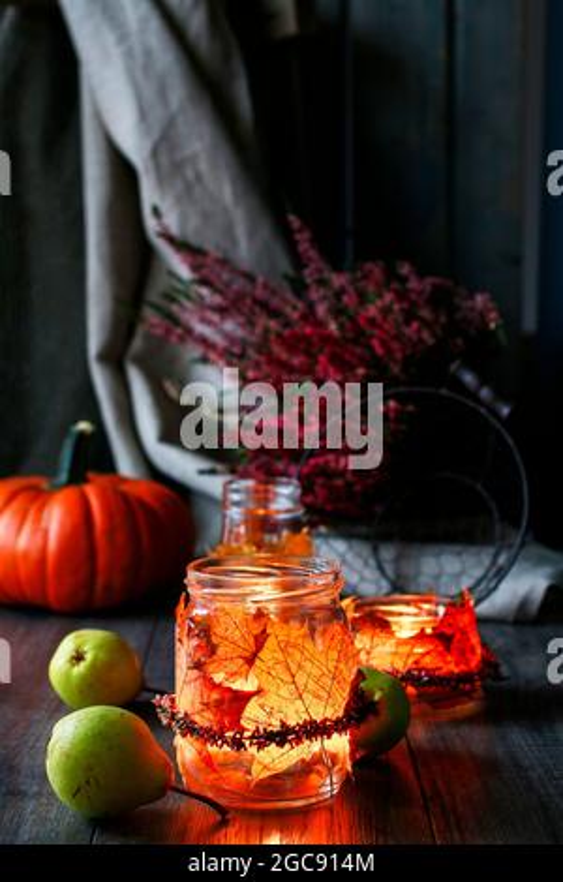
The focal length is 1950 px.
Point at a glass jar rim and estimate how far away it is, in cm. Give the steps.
Position in the image: (263, 577)
Edges: (186, 578), (342, 577)
Size in the image = sqrt((342 - 186)^2 + (578 - 577)^2) = 156 px
Real size ≈ 7.9 cm
Depth = focal length * real size / size in the image = 1950 * 7.9 / 156 = 98.8 cm
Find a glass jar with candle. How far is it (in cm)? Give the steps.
Position in the image: (263, 680)
Edges: (261, 556), (265, 807)
Size in the image = sqrt((265 - 261)^2 + (807 - 556)^2) = 251 px
Real size ≈ 12.5 cm
Depth = focal length * real size / size in the image = 1950 * 12.5 / 251 = 97.1 cm
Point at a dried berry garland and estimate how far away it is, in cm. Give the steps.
Position in the image: (263, 734)
Edges: (164, 725), (376, 712)
Size in the image = sqrt((376 - 164)^2 + (725 - 712)^2) = 212 px
Real size ≈ 10.5 cm
Depth = focal length * real size / size in the image = 1950 * 10.5 / 212 = 96.6 cm
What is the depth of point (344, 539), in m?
1.49
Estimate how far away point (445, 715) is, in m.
1.14
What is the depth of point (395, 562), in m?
1.48
